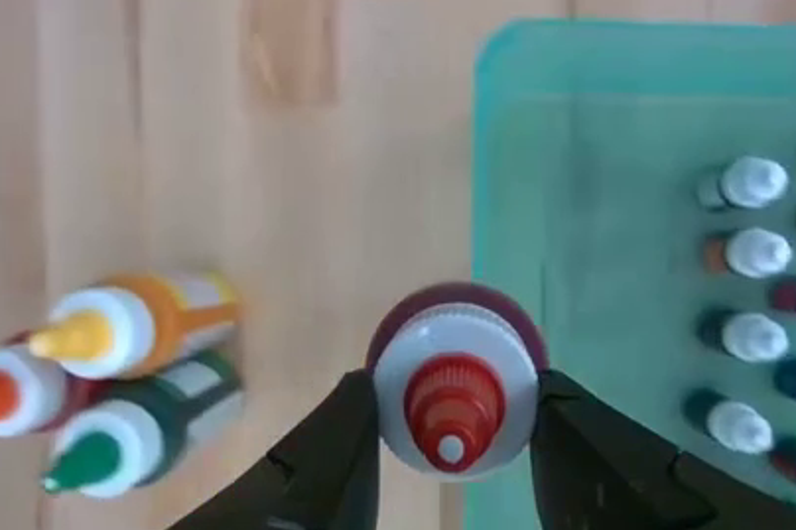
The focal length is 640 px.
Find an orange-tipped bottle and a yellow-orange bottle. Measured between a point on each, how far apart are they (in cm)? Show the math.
Orange-tipped bottle: at (16, 397), depth ≈ 19.1 cm
Yellow-orange bottle: at (138, 320), depth ≈ 19.6 cm
Offset in the image plane ≈ 4.2 cm
Depth offset = 19.6 - 19.1 = 0.5 cm
Straight-line distance = sqrt(offset in the image plane^2 + depth offset^2) = sqrt(4.2^2 + 0.5^2) = 4.2 cm
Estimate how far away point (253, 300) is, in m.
0.285
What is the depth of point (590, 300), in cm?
27.9
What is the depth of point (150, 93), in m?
0.281
